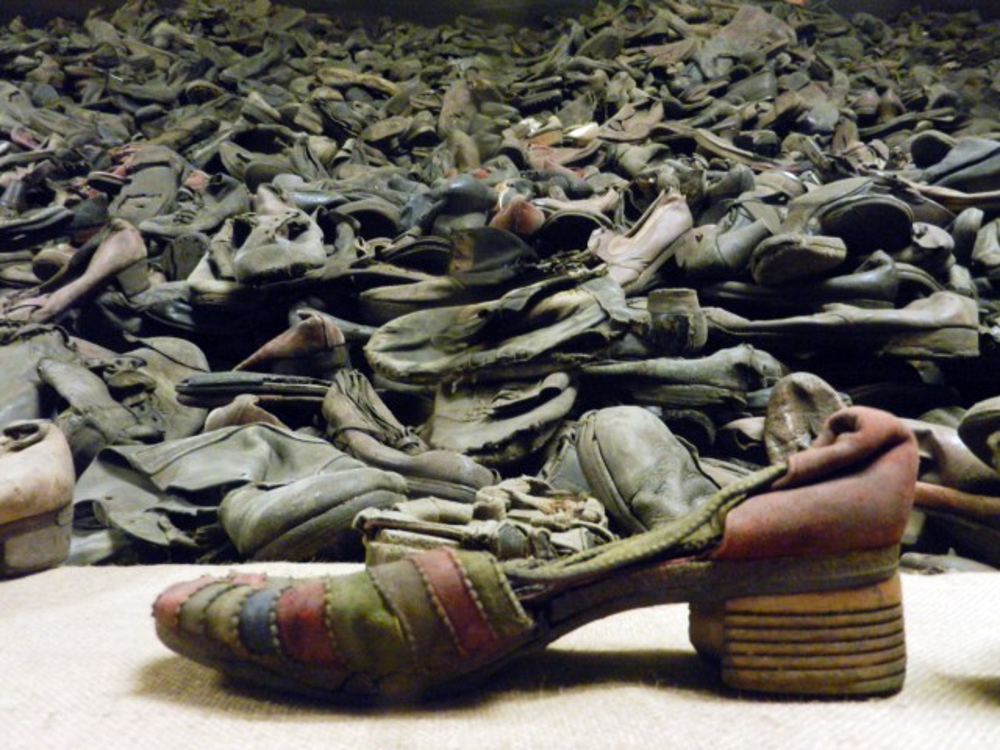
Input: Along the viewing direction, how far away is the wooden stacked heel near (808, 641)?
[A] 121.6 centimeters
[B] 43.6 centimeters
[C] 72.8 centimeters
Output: [B]
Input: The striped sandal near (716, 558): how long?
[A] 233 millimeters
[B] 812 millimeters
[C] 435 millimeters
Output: [A]
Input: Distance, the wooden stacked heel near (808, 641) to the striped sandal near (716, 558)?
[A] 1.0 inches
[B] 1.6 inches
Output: [B]
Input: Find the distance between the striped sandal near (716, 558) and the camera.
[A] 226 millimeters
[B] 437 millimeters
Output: [B]
